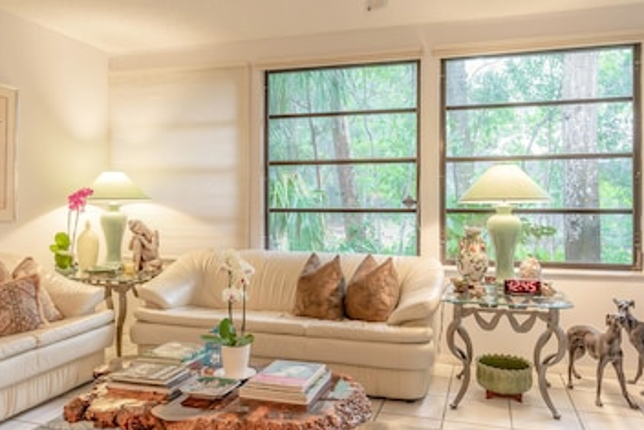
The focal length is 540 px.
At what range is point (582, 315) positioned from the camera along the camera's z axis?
3.84m

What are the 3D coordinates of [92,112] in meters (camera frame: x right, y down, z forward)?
(-2.07, -0.93, 4.84)

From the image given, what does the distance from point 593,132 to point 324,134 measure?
2100mm

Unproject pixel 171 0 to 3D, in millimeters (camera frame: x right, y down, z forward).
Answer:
(-1050, -1494, 3697)

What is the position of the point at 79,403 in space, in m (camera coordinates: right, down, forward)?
(-1.03, 0.80, 2.31)

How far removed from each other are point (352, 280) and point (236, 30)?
2.26m

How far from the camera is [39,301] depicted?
3393mm

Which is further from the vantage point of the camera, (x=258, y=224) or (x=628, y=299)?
(x=258, y=224)

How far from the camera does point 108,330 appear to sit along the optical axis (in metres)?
3.73

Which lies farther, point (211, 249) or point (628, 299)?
point (211, 249)

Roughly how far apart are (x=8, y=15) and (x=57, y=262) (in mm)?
1875

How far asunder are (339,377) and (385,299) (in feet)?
3.38

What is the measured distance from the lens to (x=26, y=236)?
4142mm

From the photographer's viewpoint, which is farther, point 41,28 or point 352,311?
point 41,28

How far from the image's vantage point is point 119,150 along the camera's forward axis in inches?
198

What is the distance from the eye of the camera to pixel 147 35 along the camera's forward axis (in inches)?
177

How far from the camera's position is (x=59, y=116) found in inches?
176

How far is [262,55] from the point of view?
4624 mm

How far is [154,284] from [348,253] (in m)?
1.47

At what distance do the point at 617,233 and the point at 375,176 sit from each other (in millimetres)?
1845

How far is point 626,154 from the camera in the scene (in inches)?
152
